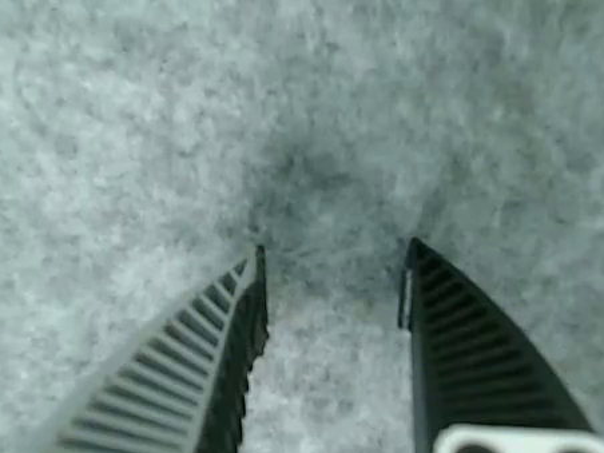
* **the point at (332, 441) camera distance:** 13.1 centimetres
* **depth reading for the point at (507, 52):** 10.6 centimetres
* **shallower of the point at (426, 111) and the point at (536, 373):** the point at (536, 373)
